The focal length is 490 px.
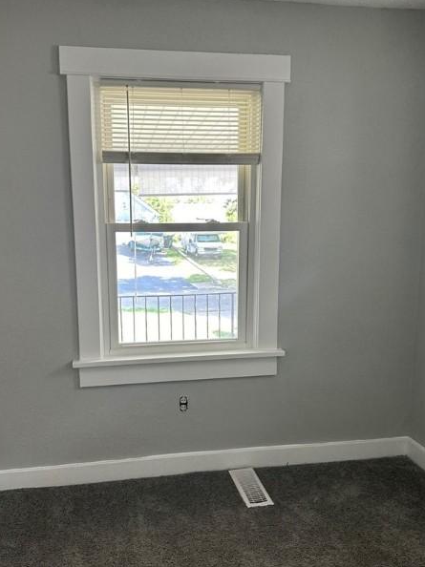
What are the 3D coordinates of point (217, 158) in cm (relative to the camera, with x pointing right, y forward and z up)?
(2, 253, 63)

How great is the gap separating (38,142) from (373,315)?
2.01 metres

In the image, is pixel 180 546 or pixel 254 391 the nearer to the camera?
pixel 180 546

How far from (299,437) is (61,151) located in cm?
202

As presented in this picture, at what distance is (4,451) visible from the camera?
2.49 metres

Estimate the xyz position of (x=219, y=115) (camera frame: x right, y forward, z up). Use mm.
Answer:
(32, 2538, 853)

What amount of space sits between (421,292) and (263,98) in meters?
1.39

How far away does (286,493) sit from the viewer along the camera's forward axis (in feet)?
8.29

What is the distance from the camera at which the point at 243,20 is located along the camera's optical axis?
247 centimetres

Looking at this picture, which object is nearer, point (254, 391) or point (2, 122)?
point (2, 122)

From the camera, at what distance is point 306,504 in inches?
95.7

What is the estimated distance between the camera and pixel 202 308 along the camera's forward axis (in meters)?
2.69

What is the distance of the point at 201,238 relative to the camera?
2.63 meters

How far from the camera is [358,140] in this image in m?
2.66

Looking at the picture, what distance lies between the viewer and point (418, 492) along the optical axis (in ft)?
8.42

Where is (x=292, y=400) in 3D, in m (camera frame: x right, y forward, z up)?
(0.46, 2.80, -0.67)

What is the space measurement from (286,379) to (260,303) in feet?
1.56

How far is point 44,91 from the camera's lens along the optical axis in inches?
90.9

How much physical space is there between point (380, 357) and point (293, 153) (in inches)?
49.8

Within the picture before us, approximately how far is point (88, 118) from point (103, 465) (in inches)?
70.4

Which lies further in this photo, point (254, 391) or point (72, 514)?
point (254, 391)
